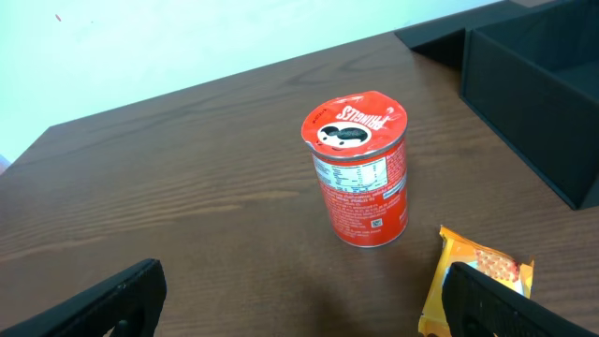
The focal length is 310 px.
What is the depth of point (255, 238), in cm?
28.4
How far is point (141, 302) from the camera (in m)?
0.083
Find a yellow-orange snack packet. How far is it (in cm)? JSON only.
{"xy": [488, 260], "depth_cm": 18.9}
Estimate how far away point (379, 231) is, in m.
0.232
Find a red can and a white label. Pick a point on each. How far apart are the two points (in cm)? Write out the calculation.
Red can: at (354, 127), depth: about 20.3 cm
White label: at (360, 178), depth: about 19.3 cm
Gap in the image plane: about 3.3 cm
Depth gap = 20.3 - 19.3 = 1.0 cm
Straight-line distance = sqrt(gap in the image plane^2 + depth gap^2) = sqrt(3.3^2 + 1.0^2) = 3.4 cm
